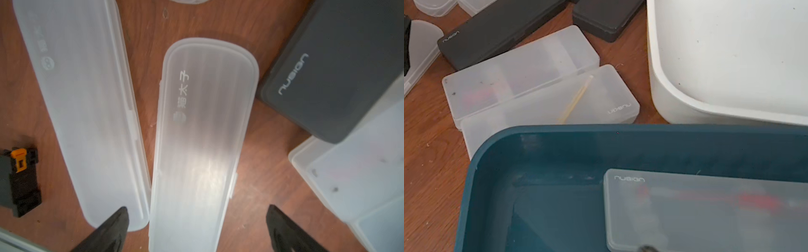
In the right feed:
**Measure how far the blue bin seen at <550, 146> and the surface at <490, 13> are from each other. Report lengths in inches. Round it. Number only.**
9

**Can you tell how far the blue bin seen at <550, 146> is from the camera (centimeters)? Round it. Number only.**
32

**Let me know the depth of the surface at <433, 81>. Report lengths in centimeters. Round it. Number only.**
39

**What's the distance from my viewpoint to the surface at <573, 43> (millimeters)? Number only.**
416

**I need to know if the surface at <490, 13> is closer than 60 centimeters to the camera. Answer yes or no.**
Yes.

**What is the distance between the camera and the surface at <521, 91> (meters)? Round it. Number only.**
0.38

